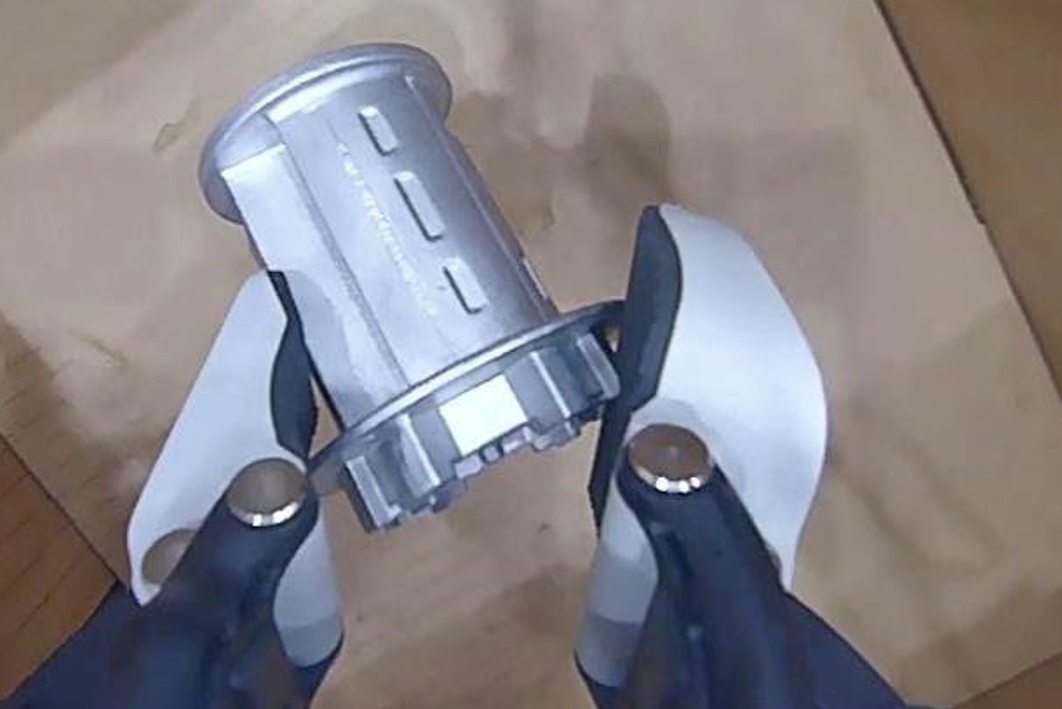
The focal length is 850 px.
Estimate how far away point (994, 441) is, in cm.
20.5
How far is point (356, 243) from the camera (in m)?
0.11
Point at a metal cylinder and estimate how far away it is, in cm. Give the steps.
Location: (392, 227)
Edges: (293, 70), (497, 458)
Size in pixels = √((497 − 293)² + (458 − 70)²) = 438 px
Physical size ≈ 5.9 cm
Distance from the camera = focal length × physical size / size in pixels = 850 × 5.9 / 438 = 11.4 cm
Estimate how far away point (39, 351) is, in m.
0.20
